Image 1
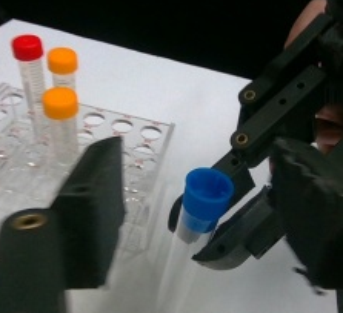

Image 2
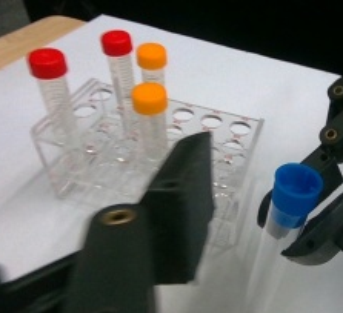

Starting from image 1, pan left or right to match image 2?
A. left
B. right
A. left
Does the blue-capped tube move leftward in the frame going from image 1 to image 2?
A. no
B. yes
A. no
